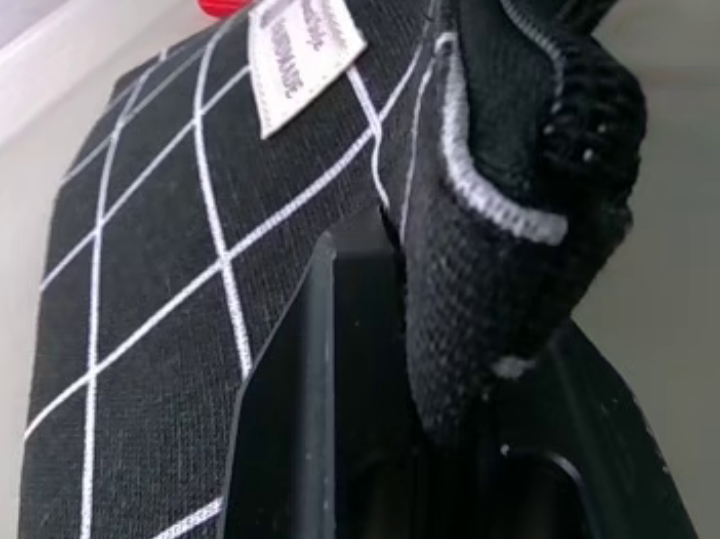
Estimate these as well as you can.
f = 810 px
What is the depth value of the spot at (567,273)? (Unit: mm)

58

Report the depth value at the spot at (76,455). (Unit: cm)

13.3

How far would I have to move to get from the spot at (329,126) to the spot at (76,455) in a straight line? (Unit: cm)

6.8

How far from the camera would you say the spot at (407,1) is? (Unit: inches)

5.1

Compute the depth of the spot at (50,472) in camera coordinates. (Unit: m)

0.135

